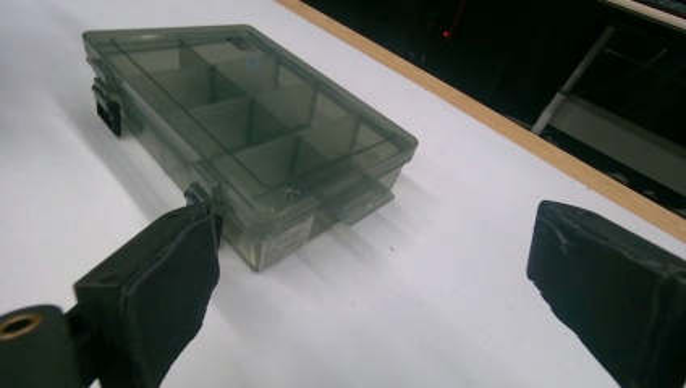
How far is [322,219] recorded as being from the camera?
0.681 feet

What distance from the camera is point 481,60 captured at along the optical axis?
66.48 inches

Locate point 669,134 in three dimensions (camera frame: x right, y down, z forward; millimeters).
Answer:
(1263, -229, 1352)

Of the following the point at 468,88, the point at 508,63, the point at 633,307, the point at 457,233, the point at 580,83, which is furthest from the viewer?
the point at 468,88

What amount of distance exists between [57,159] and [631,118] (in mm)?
1845

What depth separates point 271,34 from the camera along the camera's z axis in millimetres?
430

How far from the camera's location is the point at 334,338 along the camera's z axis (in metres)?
0.176

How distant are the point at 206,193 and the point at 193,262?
0.110 metres

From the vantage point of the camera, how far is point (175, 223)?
7.7 centimetres

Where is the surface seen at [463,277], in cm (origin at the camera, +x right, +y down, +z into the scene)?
(7.8, 5.3, 22.5)

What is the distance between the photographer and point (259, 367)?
158 millimetres

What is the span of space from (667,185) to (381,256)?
1688mm

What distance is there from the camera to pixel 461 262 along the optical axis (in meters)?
0.234

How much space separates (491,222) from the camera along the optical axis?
0.271m

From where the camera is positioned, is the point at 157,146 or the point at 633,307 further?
the point at 157,146

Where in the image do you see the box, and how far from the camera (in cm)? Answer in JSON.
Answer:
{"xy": [243, 130], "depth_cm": 25.2}

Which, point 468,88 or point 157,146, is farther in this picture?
point 468,88

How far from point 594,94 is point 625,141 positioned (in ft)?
0.741
